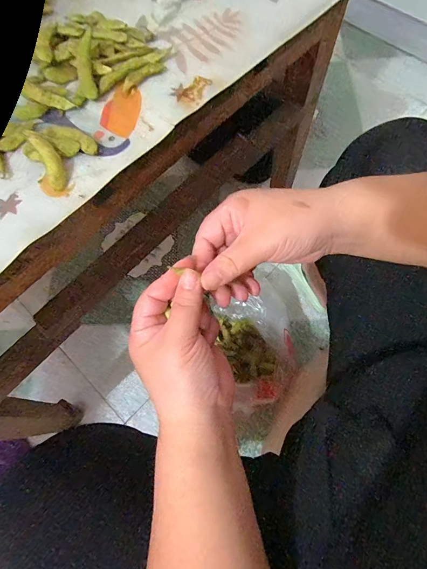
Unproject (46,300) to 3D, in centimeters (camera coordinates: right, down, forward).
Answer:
(-20.2, 2.0, 39.2)

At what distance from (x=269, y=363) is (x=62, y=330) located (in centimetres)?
41.4

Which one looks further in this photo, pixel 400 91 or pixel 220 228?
pixel 400 91

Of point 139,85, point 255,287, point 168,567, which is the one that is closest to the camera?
point 168,567

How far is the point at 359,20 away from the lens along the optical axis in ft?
3.302

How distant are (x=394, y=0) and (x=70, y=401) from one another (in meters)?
1.386

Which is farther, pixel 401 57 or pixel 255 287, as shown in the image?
pixel 401 57

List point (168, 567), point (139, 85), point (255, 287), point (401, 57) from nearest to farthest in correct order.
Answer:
point (168, 567), point (255, 287), point (139, 85), point (401, 57)

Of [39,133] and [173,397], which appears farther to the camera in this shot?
[39,133]

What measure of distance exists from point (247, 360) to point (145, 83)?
52.0 cm

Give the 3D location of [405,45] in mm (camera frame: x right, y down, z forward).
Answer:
(607, -757, 1025)

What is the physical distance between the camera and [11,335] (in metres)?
0.372

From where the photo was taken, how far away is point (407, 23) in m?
0.972

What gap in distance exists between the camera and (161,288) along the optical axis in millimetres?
239

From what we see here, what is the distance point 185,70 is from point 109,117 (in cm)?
8.6

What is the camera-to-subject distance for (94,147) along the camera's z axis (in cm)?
26.7

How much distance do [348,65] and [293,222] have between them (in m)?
1.145

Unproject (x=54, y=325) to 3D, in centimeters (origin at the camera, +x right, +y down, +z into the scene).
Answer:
(-19.9, 5.2, 40.6)

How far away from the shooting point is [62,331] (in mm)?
414

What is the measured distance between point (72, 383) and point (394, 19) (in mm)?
1360

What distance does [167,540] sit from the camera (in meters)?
0.194

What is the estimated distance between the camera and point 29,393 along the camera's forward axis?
26.84 inches

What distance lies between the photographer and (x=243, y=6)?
1.106 feet
